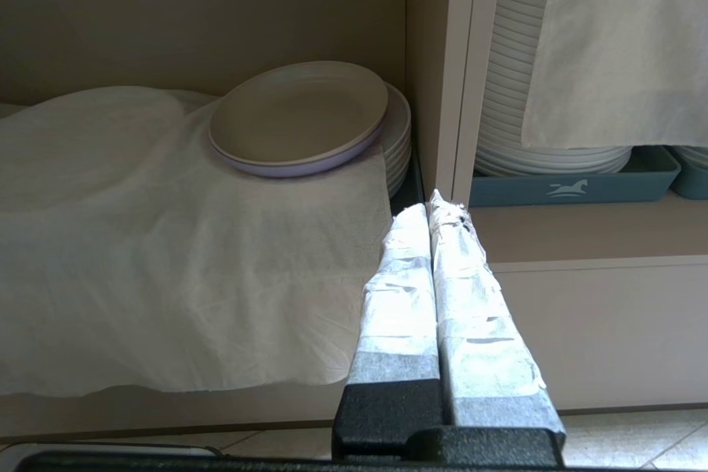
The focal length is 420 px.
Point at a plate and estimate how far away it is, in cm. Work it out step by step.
Position in the image: (303, 112)
Edges: (210, 136), (387, 92)
Size in pixels = √((387 − 210)² + (136 − 92)²) = 182 px
Actual size ≈ 18.6 cm
Distance = focal length × actual size ÷ size in pixels = 420 × 18.6 ÷ 182 = 42.9 cm
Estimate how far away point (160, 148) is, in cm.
43.7
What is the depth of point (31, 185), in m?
0.42
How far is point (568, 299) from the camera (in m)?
0.46
